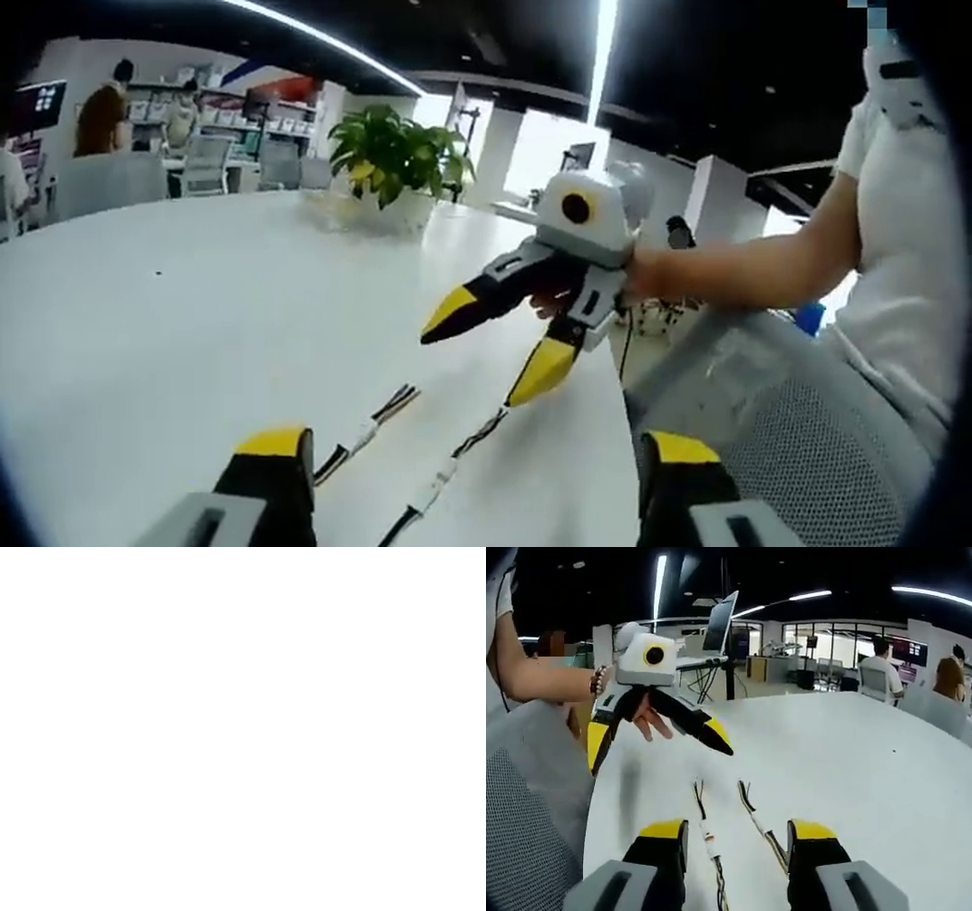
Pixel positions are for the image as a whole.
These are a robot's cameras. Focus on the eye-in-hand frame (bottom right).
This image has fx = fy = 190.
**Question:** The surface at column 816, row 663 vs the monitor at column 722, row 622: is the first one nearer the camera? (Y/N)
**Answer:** N

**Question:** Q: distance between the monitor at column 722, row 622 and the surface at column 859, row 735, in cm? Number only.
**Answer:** 57.6

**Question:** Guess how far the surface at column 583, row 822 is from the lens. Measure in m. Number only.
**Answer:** 0.184

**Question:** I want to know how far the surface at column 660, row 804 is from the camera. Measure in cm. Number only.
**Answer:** 22.4

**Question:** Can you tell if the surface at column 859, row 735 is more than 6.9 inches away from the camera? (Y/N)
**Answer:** Y

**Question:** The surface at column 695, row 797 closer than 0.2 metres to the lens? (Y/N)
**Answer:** N

